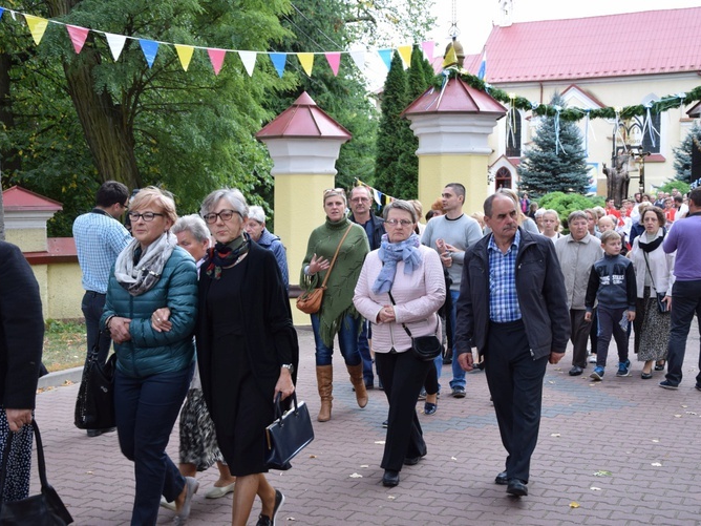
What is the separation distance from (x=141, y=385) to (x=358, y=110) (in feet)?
92.4

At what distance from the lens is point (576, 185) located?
4494cm

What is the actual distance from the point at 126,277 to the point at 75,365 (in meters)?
6.36

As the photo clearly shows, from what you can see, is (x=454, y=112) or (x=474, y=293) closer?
(x=474, y=293)

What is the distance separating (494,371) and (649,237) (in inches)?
195

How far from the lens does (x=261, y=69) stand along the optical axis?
1783 cm

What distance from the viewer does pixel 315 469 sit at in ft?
20.7

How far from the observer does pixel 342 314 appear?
25.3ft

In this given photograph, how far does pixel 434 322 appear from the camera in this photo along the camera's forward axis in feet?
20.0

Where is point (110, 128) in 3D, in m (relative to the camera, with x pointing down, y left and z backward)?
(-2.37, 4.23, -16.06)

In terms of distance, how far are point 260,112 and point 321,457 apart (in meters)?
12.5

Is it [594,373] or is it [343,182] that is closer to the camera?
[594,373]

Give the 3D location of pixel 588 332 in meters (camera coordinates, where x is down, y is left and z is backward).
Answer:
(0.76, -2.61, -10.01)

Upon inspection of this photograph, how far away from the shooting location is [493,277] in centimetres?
577

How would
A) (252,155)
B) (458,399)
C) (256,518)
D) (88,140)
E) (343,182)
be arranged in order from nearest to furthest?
(256,518) < (458,399) < (88,140) < (252,155) < (343,182)

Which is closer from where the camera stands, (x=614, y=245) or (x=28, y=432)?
(x=28, y=432)

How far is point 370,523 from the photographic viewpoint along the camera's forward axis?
5.16m

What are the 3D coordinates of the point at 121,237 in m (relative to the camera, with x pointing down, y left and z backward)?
(-0.19, 1.76, -6.97)

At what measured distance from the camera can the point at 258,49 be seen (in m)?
16.0

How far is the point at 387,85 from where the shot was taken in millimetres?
27625

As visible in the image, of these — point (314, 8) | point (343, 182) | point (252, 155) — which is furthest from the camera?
point (343, 182)

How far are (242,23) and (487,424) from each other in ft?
33.7

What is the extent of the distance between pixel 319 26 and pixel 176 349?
23677 mm
